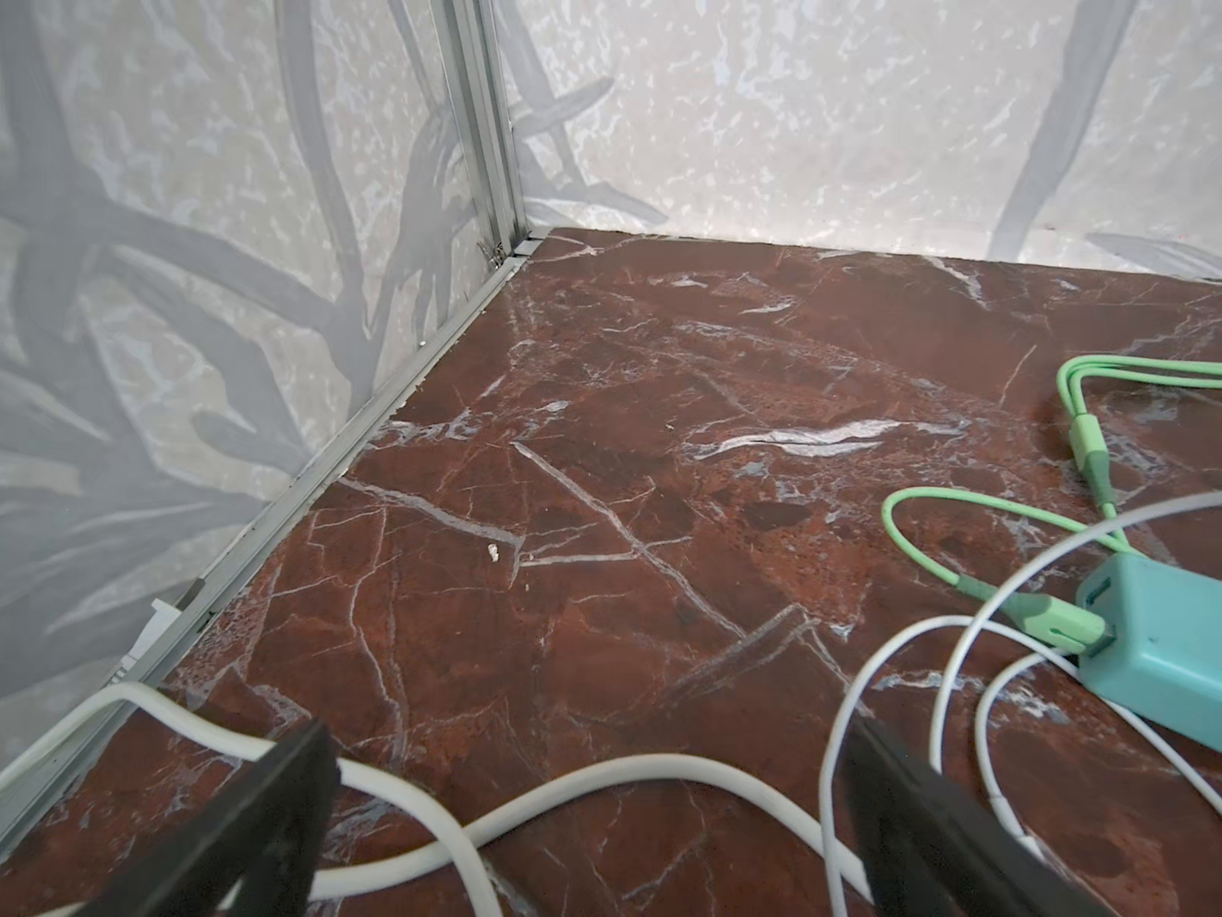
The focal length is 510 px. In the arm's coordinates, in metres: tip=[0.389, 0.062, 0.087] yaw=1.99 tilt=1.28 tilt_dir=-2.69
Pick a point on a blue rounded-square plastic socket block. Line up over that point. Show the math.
Blue rounded-square plastic socket block: at (1189, 666)
Where the gripper would land: (606, 856)
Gap right in the picture ≈ 0.162 m
Gap up in the picture ≈ 0.029 m
Picture right, in the arm's axes = (cos(yaw), sin(yaw)) = (cos(1.99), sin(1.99)) = (-0.407, 0.913)
Picture up, in the arm's axes = (-sin(yaw), cos(yaw)) = (-0.913, -0.407)
Move = gap right · picture right + gap up · picture up = 0.162 · (-0.407, 0.913) + 0.029 · (-0.913, -0.407) = (-0.092, 0.136) m
New position = tip + move = (0.389, 0.062) + (-0.092, 0.136) = (0.297, 0.198) m
Distance to move = √((-0.092)² + 0.136²) = 0.164 m
Lined up before the move (within 0.02 m)? 0.164 ≥ 0.02, so no
